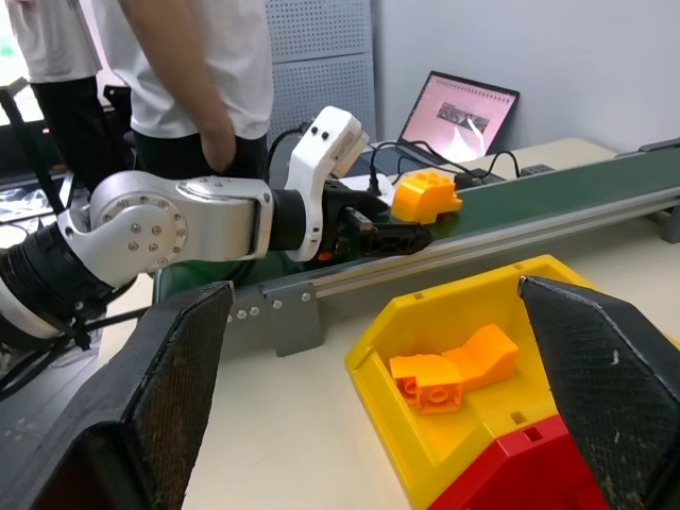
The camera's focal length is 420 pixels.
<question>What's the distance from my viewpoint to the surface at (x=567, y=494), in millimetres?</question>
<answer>The camera is 237 mm from the surface at (x=567, y=494).</answer>
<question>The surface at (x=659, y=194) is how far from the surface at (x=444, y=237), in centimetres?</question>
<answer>~24.4 cm</answer>
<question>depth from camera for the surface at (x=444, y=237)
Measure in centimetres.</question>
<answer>37.9 cm or so.</answer>
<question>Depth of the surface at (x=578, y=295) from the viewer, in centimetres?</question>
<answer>Approximately 8.2 cm.</answer>
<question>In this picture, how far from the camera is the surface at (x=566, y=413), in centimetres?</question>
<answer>Somewhere near 8.2 cm.</answer>
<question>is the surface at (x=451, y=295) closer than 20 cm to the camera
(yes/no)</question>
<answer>No</answer>
